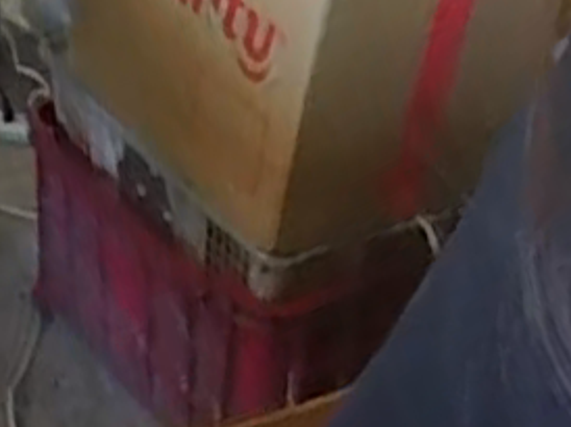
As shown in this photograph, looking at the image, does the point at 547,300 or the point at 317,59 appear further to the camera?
the point at 317,59

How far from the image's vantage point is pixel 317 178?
1159 millimetres

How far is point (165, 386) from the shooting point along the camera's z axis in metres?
1.367

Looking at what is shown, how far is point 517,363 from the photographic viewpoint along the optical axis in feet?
0.937

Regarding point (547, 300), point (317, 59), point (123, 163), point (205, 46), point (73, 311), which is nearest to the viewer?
point (547, 300)

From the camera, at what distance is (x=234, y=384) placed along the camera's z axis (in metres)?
1.302

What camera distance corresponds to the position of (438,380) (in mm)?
335

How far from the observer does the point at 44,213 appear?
159.7cm

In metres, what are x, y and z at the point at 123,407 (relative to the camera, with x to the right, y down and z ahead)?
(-0.206, 0.248, 1.602)

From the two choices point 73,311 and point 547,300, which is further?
point 73,311

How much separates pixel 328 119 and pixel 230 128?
0.404 ft

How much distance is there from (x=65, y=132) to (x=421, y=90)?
514 millimetres

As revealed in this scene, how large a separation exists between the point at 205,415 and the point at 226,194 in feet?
1.062

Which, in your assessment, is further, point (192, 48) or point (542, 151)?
point (192, 48)

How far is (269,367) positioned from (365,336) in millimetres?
112

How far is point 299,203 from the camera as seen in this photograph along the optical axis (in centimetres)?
116.4

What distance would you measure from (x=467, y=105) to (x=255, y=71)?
234 mm

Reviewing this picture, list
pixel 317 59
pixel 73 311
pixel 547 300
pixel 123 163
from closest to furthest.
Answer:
pixel 547 300
pixel 317 59
pixel 123 163
pixel 73 311

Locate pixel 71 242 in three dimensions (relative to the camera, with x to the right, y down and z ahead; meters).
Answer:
(-0.270, 0.037, 1.583)

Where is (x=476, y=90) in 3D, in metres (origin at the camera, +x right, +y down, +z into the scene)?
(0.185, -0.120, 1.242)

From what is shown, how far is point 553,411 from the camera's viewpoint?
0.276 meters

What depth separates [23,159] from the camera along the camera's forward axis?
6.467ft

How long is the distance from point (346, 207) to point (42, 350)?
20.69 inches
